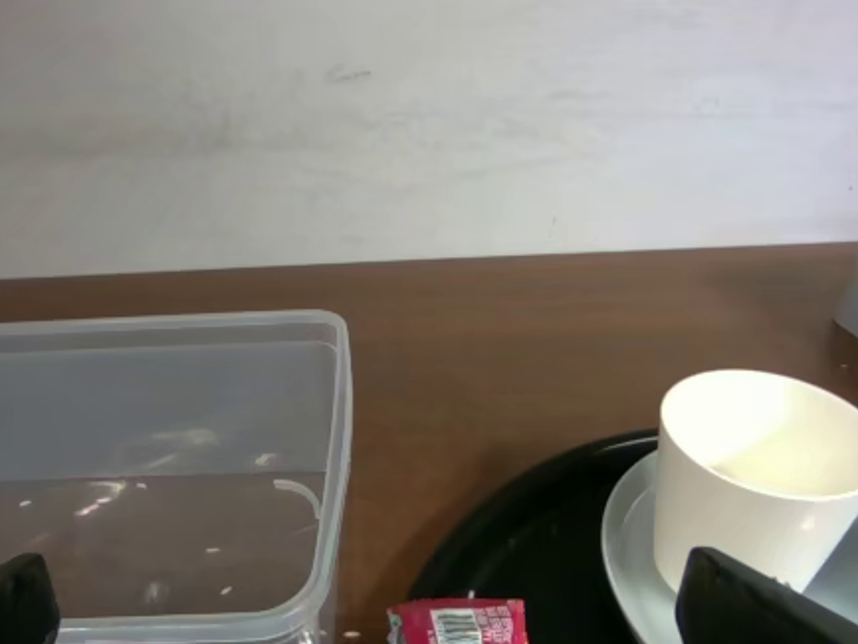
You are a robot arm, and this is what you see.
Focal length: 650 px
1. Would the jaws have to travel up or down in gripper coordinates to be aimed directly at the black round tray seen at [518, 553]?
Down
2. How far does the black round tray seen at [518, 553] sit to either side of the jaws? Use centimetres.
Right by 7.1 cm
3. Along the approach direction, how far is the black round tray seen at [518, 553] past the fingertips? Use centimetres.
16.7 cm
